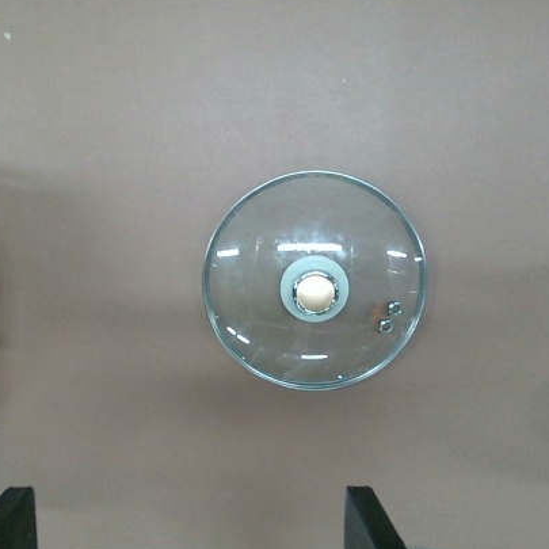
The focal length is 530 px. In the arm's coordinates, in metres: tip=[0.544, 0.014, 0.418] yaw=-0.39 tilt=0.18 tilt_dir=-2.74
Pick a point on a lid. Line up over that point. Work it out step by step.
Lid: at (315, 281)
Where the gripper would land: (265, 273)
Error right in the image ≈ 0.051 m
Error up in the image ≈ -0.004 m
Image right, in the arm's axes = (cos(yaw), sin(yaw)) = (cos(-0.39), sin(-0.39)) = (0.925, -0.380)
Image up, in the arm's axes = (-sin(yaw), cos(yaw)) = (0.380, 0.925)
Move = error right · image right + error up · image up = 0.051 · (0.925, -0.380) + (-0.004) · (0.380, 0.925) = (0.046, -0.023) m
New position = tip + move = (0.544, 0.014) + (0.046, -0.023) = (0.590, -0.009) m
Length of the move = √(0.046² + (-0.023)²) = 0.051 m
Lined up before moving (within 0.02 m)? 0.051 ≥ 0.02, so no
